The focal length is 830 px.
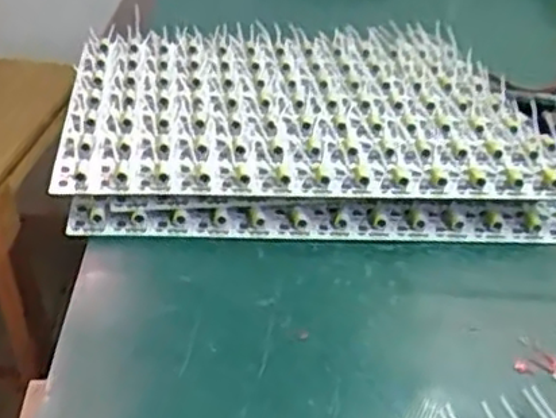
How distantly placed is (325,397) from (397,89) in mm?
283

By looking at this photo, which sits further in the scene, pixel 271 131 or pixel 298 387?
pixel 271 131

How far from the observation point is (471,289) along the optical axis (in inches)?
16.59

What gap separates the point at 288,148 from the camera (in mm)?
493

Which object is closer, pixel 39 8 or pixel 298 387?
pixel 298 387

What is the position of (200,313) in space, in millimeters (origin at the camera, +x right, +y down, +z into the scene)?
(-37, 50, 389)

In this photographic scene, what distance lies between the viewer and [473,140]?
0.52 meters

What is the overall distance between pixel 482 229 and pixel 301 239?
4.02 inches

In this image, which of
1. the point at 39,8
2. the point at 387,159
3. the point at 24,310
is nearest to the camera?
the point at 387,159

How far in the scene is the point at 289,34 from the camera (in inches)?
25.97

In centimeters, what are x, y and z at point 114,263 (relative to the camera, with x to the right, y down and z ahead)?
(-8.4, 2.8, 41.8)

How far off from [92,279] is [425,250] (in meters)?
0.18

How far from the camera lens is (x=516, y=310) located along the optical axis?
1.334ft

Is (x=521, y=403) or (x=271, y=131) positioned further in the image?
(x=271, y=131)

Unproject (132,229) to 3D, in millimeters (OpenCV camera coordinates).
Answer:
(-79, 11, 447)

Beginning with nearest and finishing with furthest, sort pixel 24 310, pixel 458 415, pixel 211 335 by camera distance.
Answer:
pixel 458 415, pixel 211 335, pixel 24 310

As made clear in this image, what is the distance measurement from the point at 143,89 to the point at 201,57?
71 mm

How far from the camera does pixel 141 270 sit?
41.6cm

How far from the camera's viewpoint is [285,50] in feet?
2.06

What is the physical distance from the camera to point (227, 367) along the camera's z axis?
14.14 inches

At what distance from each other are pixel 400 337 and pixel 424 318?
0.02 m

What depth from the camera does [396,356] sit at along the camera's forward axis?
0.37 meters

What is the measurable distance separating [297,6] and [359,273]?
67.6 cm
